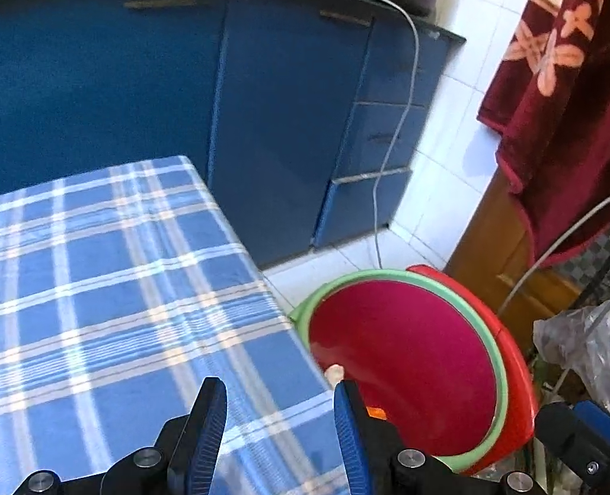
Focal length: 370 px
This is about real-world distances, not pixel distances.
1. What is the distance between the spot at pixel (253, 194) and the spot at pixel (150, 282), measured point to point? No need to be exact. Write numbers in words.
sixty centimetres
2. What is the distance between the spot at pixel (579, 203) and the spot at pixel (318, 146), measured point to point? No need to be exact. Write numbers in words.
sixty-six centimetres
3. What is the distance between the spot at pixel (594, 360) and the spot at pixel (166, 381), measured point to point? No need to be exact. Write numbers in words.
forty-four centimetres
4. How far is the spot at pixel (166, 381) from where the picture was taken? No need to be exact. Write numbers in words.
twenty centimetres
5. Checking: how far is the spot at pixel (594, 360) from my camera right now? No need to be exact. Write numbers in words.
thirty-one centimetres
6. Report the depth value at the spot at pixel (579, 203). No need to be exact. Write numbers in words.
sixty-nine centimetres
7. For this image, determine the depth of the spot at pixel (318, 146). No need to be exact. Write numbers in words.
eighty-nine centimetres
